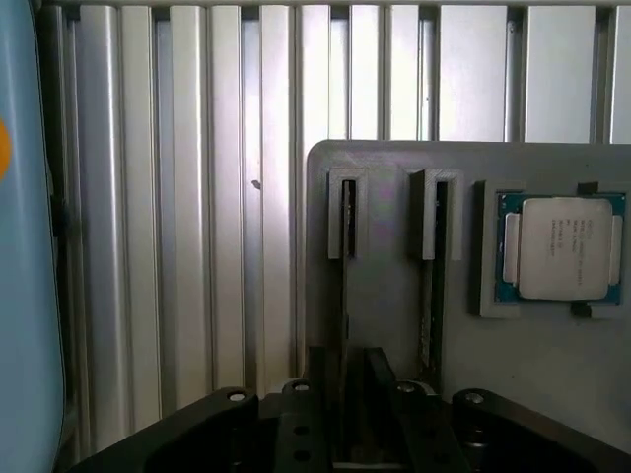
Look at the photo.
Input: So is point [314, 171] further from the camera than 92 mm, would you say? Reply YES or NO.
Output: YES
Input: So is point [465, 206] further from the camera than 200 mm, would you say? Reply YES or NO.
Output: NO
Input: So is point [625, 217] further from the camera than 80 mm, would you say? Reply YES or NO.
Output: YES
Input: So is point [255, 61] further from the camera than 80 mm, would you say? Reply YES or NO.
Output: YES
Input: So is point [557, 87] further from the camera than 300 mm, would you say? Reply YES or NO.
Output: NO
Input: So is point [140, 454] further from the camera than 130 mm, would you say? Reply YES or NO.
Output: NO
